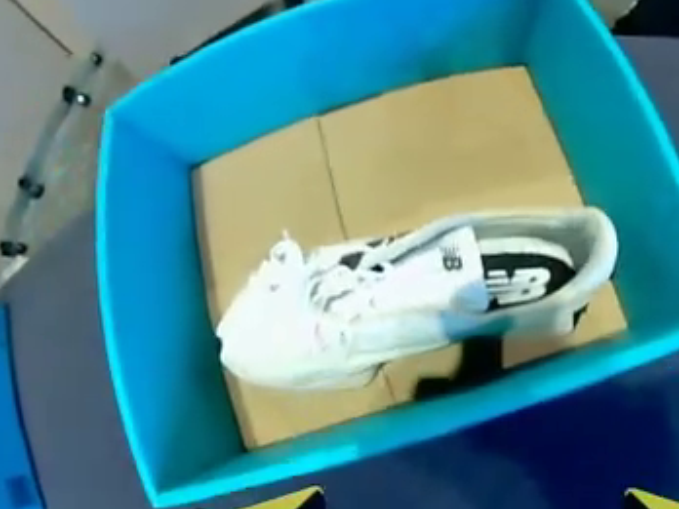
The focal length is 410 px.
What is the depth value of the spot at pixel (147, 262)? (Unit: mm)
305mm
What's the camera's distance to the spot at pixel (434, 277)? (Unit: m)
0.231m
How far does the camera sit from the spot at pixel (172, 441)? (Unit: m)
0.251m
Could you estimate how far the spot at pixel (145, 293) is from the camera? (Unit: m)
0.290m
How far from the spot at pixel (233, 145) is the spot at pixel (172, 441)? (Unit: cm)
27.7cm
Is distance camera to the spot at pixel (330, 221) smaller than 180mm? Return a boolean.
false
